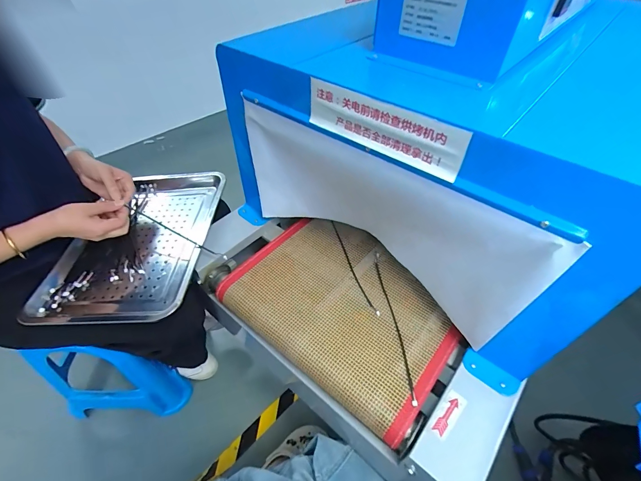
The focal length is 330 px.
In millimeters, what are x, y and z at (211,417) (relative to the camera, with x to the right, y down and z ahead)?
(-381, 617, 1141)

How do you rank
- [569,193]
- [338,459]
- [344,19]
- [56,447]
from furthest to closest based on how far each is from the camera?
1. [56,447]
2. [344,19]
3. [338,459]
4. [569,193]

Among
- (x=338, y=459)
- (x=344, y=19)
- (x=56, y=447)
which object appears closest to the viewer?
(x=338, y=459)

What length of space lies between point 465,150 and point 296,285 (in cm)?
39.0

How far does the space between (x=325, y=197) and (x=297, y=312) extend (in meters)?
0.22

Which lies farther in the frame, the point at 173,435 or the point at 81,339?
the point at 173,435

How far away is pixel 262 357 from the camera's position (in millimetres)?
1127

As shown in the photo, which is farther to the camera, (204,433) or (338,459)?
(204,433)

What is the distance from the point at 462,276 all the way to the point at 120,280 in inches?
24.28

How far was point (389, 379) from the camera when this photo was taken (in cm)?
50.6

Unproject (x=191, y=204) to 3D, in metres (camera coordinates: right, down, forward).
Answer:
(-0.299, -0.083, 0.756)

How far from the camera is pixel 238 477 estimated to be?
53.0 centimetres

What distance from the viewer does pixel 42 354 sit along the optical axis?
900 millimetres

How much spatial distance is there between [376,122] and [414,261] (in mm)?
291

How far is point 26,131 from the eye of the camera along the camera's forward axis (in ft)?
1.93

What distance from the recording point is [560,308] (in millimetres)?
366

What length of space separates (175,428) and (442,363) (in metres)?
1.04

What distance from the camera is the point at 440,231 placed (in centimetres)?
47.9

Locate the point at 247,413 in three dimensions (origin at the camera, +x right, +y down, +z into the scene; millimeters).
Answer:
(-250, 593, 1122)

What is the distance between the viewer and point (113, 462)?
3.543ft

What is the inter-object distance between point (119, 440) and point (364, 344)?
1062mm

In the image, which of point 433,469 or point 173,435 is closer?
point 433,469

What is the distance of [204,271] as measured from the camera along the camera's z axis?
63.9 cm
